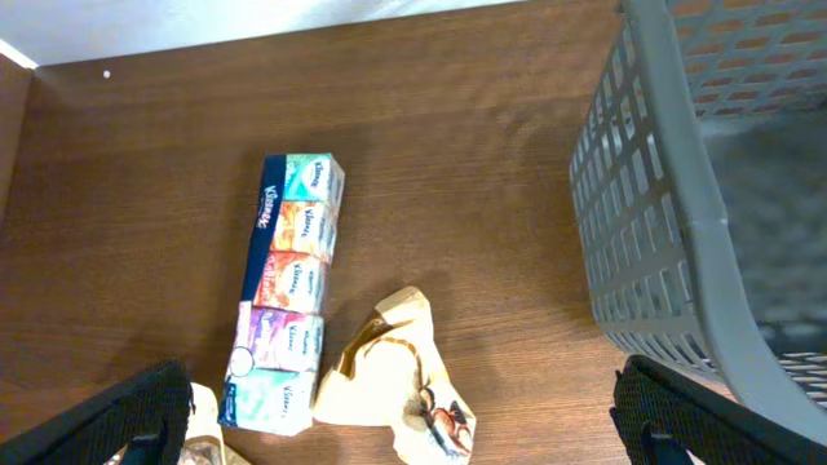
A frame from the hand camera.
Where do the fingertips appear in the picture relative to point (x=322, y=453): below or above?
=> In the picture, the fingertips are above point (x=322, y=453).
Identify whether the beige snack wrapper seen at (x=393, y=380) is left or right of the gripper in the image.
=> From the hand's current position, the beige snack wrapper seen at (x=393, y=380) is to the left.
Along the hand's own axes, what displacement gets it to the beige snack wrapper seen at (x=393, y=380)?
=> The fingertips will meet the beige snack wrapper seen at (x=393, y=380) after a gripper-frame move of 1.9 cm to the left, 21.9 cm down and 21.6 cm forward.
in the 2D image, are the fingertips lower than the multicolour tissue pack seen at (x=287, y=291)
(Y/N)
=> Y.
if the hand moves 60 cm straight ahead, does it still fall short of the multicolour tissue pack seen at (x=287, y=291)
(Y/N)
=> N
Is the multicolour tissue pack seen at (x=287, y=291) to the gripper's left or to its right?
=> To bring the tool in line with the multicolour tissue pack seen at (x=287, y=291), nudge it left.
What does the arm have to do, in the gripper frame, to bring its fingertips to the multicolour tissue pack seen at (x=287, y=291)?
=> The fingertips will meet the multicolour tissue pack seen at (x=287, y=291) after a gripper-frame move of 11.8 cm to the left, 14.8 cm down and 25.5 cm forward.
